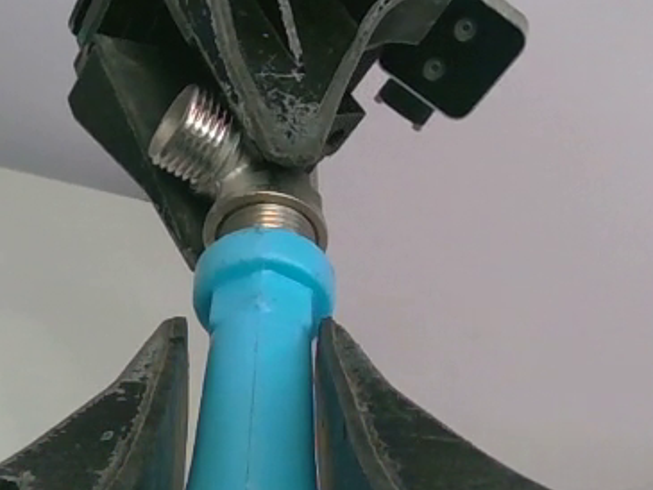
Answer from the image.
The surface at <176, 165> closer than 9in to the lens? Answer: yes
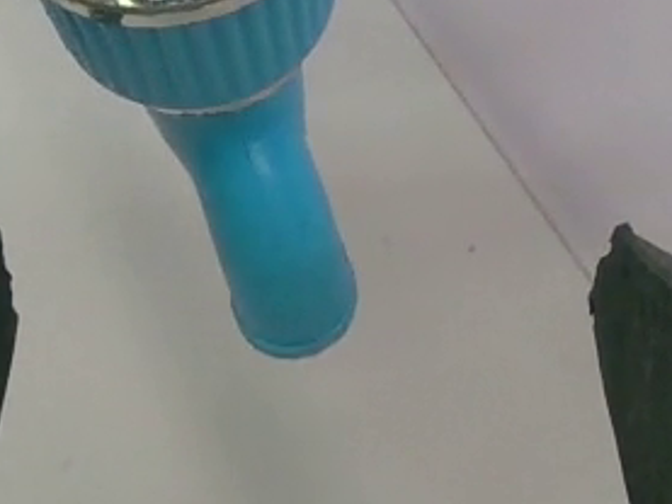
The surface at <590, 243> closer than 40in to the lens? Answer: yes
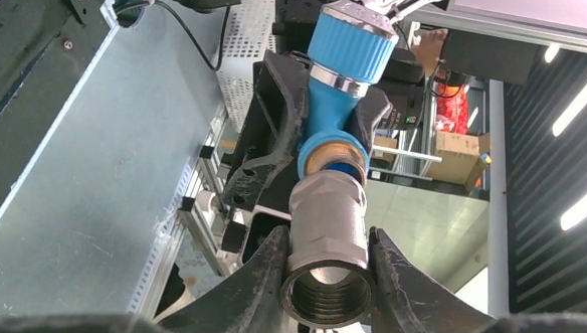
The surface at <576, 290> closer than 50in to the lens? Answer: no
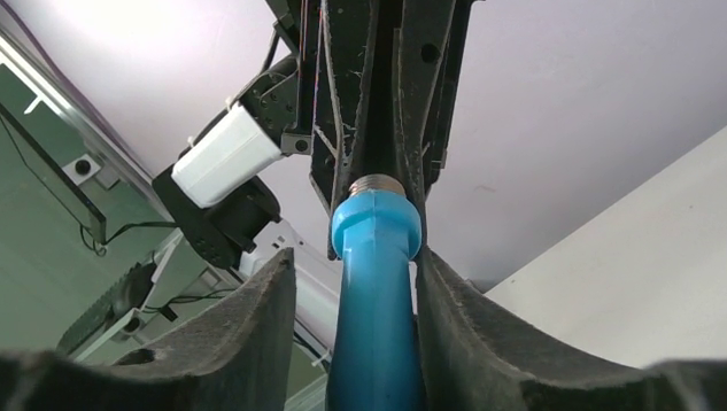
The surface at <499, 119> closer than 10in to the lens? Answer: no
